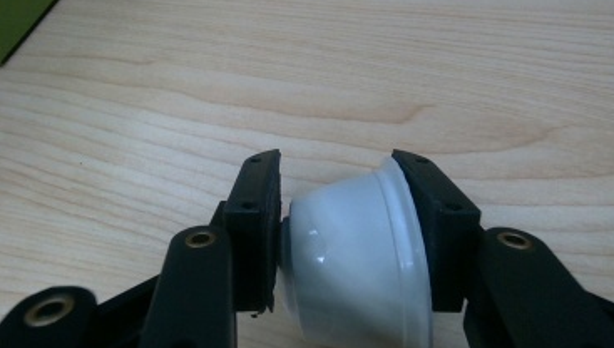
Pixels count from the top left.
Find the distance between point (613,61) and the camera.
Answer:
16.7 cm.
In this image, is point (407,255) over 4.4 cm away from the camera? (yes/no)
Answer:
yes
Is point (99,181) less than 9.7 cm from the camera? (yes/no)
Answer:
no
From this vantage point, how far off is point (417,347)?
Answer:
I'd say 7.6 cm.
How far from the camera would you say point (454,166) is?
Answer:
The depth is 14.3 cm.
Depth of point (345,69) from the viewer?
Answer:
It's roughly 17.1 cm from the lens.
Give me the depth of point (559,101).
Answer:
Somewhere near 15.7 cm.
